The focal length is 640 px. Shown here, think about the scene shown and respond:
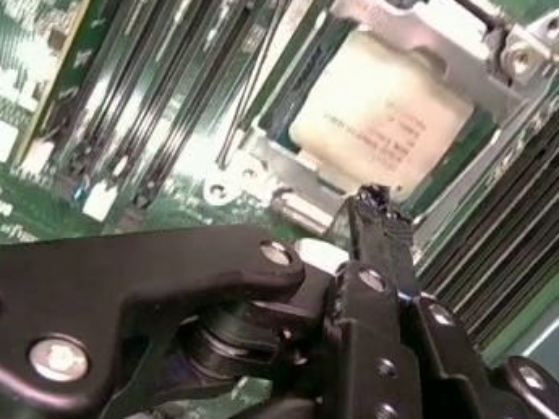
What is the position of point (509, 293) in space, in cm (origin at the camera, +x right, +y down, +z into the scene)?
(7.9, 2.9, 21.4)

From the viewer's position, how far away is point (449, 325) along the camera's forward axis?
0.12m

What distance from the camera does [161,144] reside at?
0.648 feet

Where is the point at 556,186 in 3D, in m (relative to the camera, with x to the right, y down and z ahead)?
(0.086, -0.007, 0.196)

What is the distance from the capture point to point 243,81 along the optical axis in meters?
0.19

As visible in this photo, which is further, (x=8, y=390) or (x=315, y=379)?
(x=315, y=379)

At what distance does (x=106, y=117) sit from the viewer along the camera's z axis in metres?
0.19

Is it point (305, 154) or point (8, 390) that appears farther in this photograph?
point (305, 154)

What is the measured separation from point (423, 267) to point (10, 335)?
16.2 cm

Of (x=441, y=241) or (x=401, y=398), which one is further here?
(x=441, y=241)

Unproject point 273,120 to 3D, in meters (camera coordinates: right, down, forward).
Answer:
(-0.002, -0.026, 0.191)

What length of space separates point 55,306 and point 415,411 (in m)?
0.05

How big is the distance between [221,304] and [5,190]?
129 mm

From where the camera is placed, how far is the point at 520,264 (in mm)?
209

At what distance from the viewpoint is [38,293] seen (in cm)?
7.8

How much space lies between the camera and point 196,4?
18.0cm

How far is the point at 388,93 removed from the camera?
182mm

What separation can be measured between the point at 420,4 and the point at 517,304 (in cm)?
10.7

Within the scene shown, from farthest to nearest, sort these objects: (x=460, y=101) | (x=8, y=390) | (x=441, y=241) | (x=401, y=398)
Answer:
1. (x=441, y=241)
2. (x=460, y=101)
3. (x=401, y=398)
4. (x=8, y=390)

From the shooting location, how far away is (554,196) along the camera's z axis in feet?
0.65

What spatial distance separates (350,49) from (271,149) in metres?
0.04

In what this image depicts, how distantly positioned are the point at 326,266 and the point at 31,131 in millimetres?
83

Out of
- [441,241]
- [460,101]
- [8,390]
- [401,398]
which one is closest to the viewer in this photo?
[8,390]
